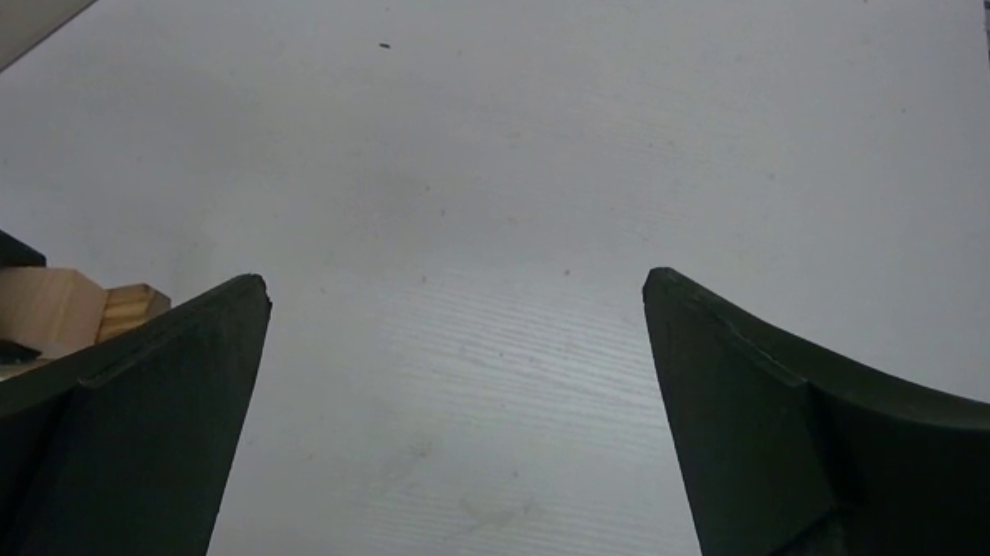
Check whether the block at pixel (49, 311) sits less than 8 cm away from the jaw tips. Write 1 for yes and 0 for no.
0

